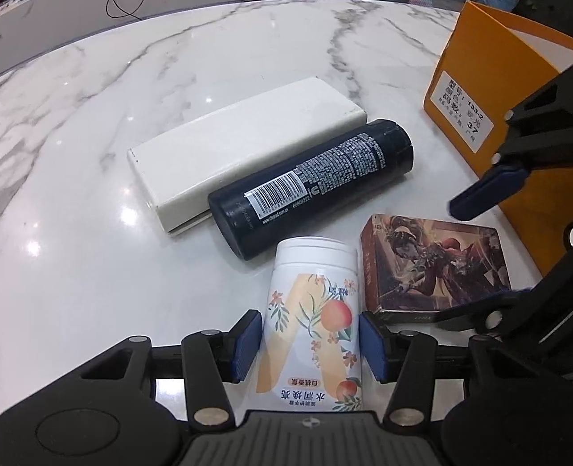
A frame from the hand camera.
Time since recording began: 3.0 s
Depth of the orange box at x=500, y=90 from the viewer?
18.8 centimetres
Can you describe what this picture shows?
A black gripper is around a white floral cylinder, with a dark cylinder and several boxes nearby on a pale, veined surface.
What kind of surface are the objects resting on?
A white marble-look surface
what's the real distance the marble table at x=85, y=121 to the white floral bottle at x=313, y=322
26.2 centimetres
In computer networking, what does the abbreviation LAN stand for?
Local area network
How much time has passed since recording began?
3.0 seconds have passed since recording began.
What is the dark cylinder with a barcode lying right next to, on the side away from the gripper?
It is lying next to a plain white box.
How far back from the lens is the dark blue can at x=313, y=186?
18.1 centimetres
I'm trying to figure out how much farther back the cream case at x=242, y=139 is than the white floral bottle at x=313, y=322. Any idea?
6.2 centimetres
